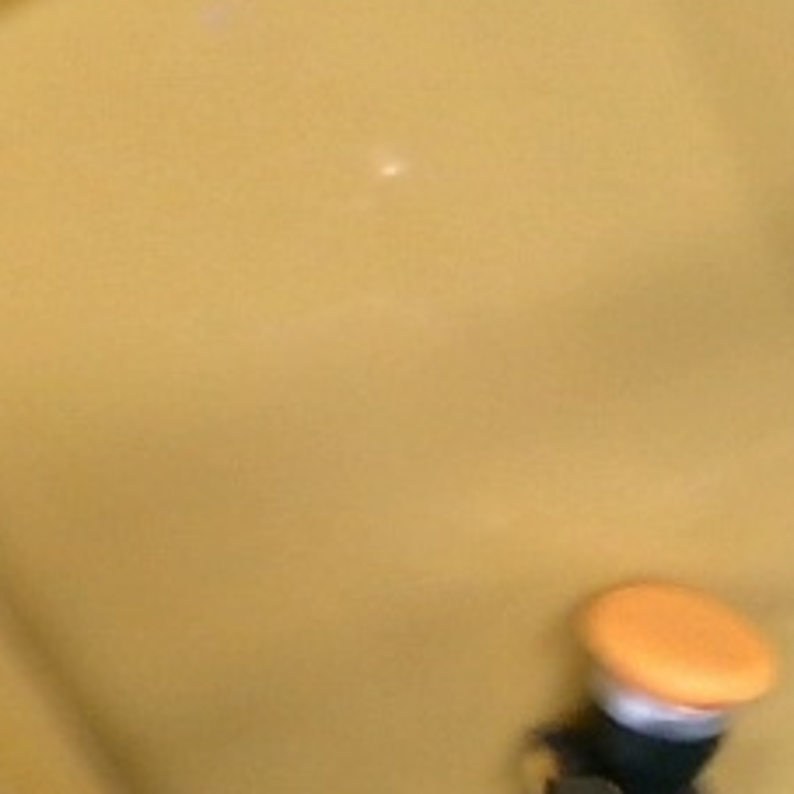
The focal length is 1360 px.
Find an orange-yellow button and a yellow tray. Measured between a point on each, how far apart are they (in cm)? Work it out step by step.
Orange-yellow button: pixel (676, 645), depth ≈ 28.1 cm
Yellow tray: pixel (466, 155), depth ≈ 27.5 cm
Offset in the image plane ≈ 11.1 cm
Depth offset = 28.1 - 27.5 = 0.6 cm
Total distance = √(offset in the image plane² + depth offset²) = √(11.1² + 0.6²) = 11.1 cm
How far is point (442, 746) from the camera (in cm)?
31.4
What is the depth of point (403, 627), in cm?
30.5
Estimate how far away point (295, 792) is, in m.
0.317
